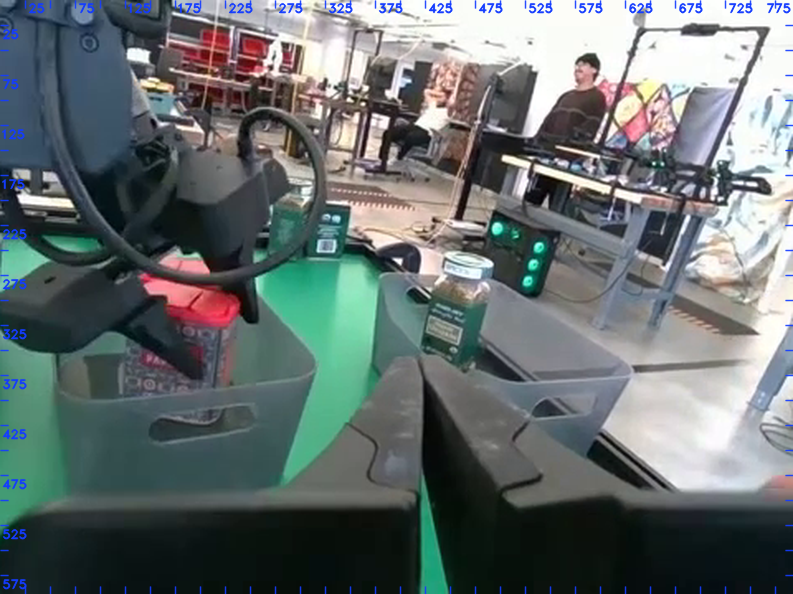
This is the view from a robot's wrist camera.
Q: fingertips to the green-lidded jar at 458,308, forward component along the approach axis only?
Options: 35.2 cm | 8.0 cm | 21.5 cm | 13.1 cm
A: 35.2 cm
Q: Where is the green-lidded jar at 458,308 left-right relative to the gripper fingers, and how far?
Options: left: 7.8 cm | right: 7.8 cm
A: right: 7.8 cm
